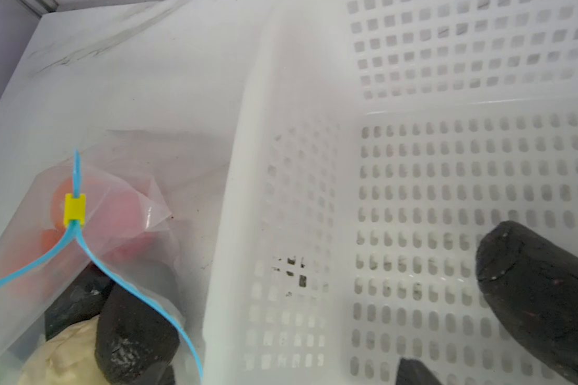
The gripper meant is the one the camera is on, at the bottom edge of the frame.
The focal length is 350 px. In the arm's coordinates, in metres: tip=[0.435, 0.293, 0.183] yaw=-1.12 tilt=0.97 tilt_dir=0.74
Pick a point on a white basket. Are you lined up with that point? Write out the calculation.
White basket: at (540, 72)
Spot straight below the gripper: (373, 364)
Error right in the picture ≈ 0.132 m
Error up in the picture ≈ 0.162 m
Picture right, in the arm's axes = (cos(yaw), sin(yaw)) = (cos(-1.12), sin(-1.12)) = (0.436, -0.900)
Picture up, in the arm's axes = (-sin(yaw), cos(yaw)) = (0.900, 0.436)
Move = error right × picture right + error up × picture up = 0.132 × (0.436, -0.900) + 0.162 × (0.900, 0.436) = (0.203, -0.048) m
Target = tip + move = (0.435, 0.293) + (0.203, -0.048) = (0.638, 0.245) m
Length of the move = √(0.203² + (-0.048)²) = 0.209 m
Lined up (within 0.02 m)? 0.209 ≥ 0.02, so no
